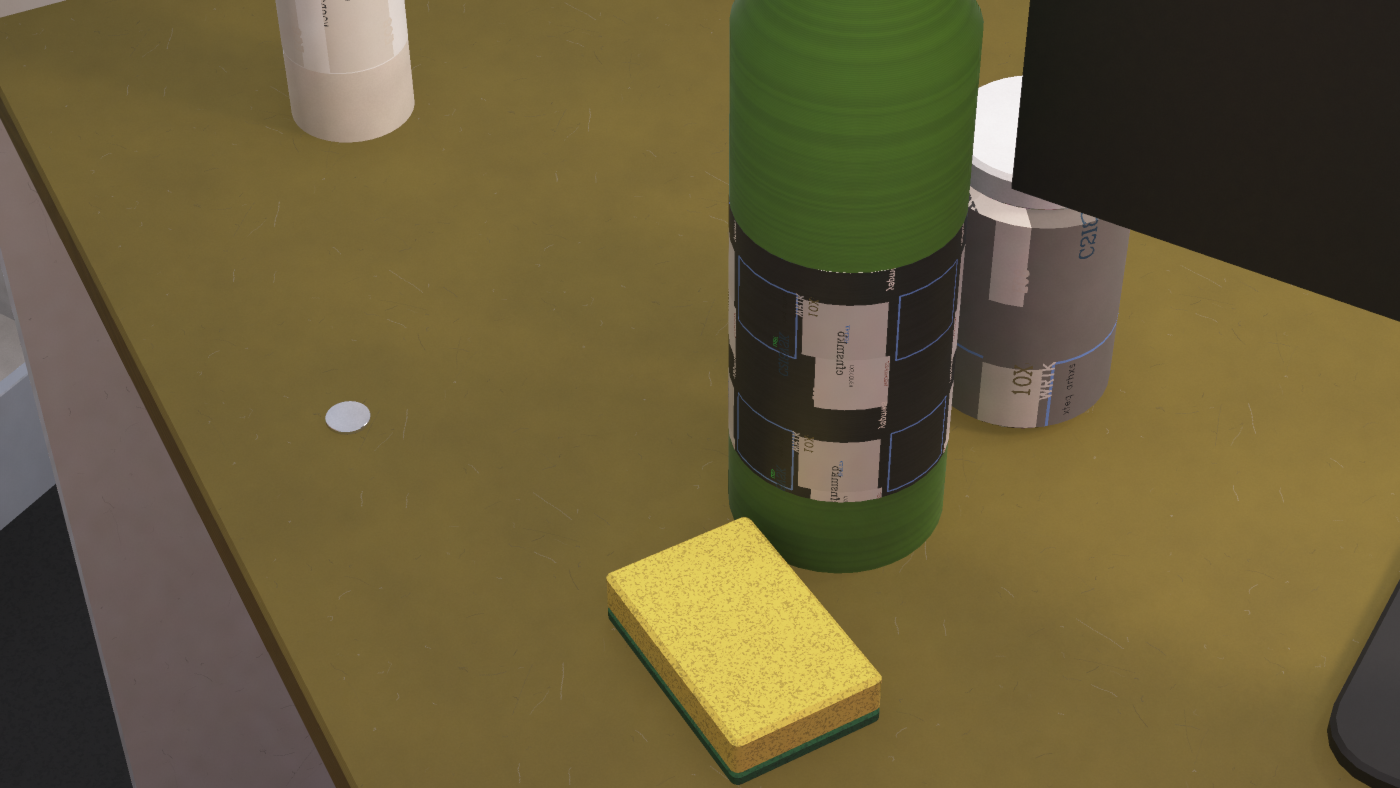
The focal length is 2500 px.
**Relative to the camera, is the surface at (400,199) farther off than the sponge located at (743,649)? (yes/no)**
Yes.

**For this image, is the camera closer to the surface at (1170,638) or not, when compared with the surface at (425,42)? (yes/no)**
Yes.

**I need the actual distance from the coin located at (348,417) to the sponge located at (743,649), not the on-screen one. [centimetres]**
About 22 cm.

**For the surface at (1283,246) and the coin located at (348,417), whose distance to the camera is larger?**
The coin located at (348,417).

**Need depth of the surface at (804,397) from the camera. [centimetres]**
About 93 cm.

